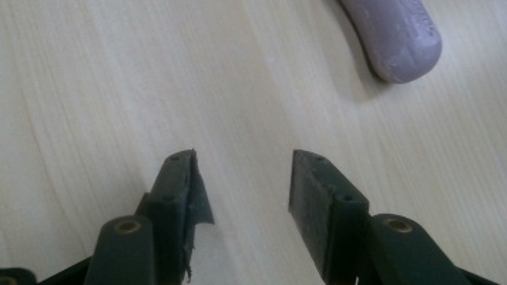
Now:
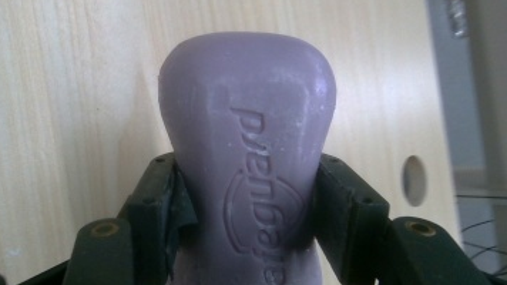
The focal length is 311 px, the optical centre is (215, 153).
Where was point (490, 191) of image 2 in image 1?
out of view
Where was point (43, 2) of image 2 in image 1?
out of view
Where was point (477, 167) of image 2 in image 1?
out of view
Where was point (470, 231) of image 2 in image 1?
out of view
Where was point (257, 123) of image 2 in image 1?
out of view
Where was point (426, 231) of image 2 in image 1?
on the gripper
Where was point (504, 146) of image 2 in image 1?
out of view
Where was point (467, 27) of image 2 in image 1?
out of view
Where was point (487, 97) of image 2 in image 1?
out of view
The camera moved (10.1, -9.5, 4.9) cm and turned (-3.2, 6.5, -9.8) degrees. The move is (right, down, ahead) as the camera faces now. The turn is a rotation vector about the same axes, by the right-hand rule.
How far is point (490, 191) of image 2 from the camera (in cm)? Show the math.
Same point in image 1: out of view, so can't triangulate
Depth ~ 140.4 cm
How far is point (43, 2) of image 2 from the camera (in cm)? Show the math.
Same point in image 1: out of view, so can't triangulate
Depth ~ 13.4 cm
